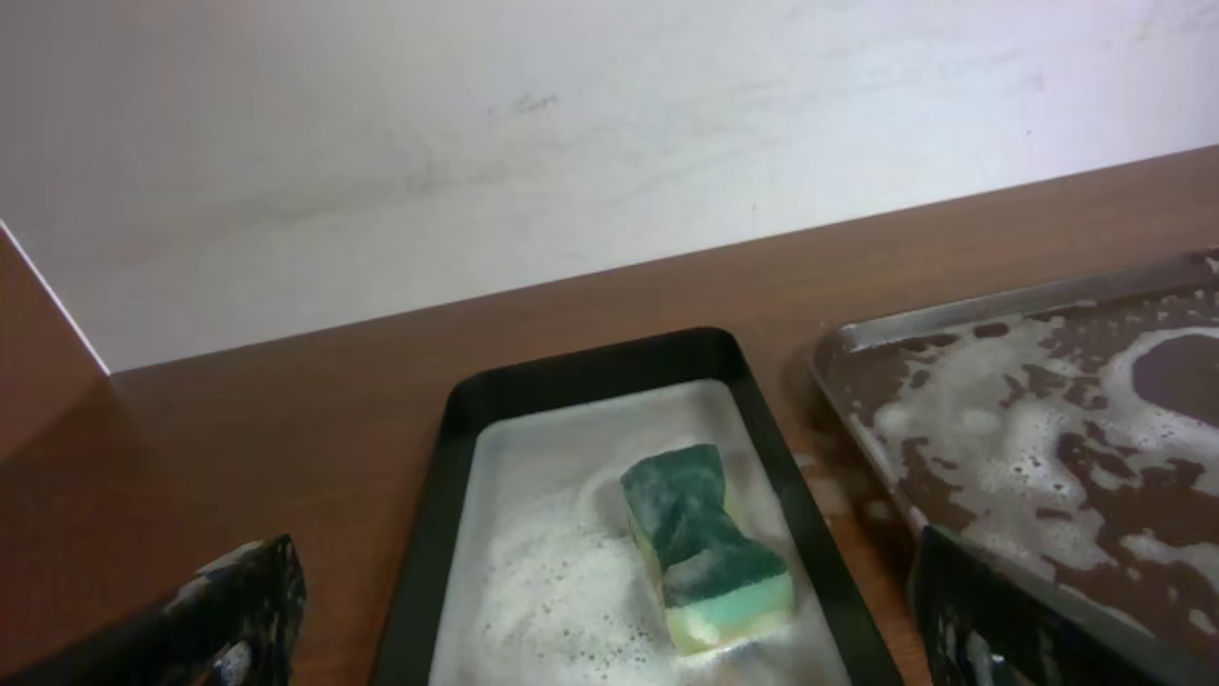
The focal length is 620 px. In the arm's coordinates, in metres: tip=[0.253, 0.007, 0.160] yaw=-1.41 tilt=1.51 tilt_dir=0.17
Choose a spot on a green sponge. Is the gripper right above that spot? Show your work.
Green sponge: pixel (720, 580)
Spot straight below the gripper: below the picture
Gap right in the picture ≈ 0.020 m
Gap up in the picture ≈ 0.102 m
Picture right, in the arm's axes = (cos(yaw), sin(yaw)) = (cos(-1.41), sin(-1.41)) = (0.160, -0.987)
Picture up, in the arm's axes = (-sin(yaw), cos(yaw)) = (0.987, 0.160)
Move = gap right × picture right + gap up × picture up = 0.020 × (0.160, -0.987) + 0.102 × (0.987, 0.160) = (0.104, -0.003) m
Target = tip + move = (0.253, 0.007) + (0.104, -0.003) = (0.357, 0.004) m
Length of the move = √(0.104² + (-0.003)²) = 0.104 m
Lined up (within 0.02 m)? 0.104 ≥ 0.02, so no
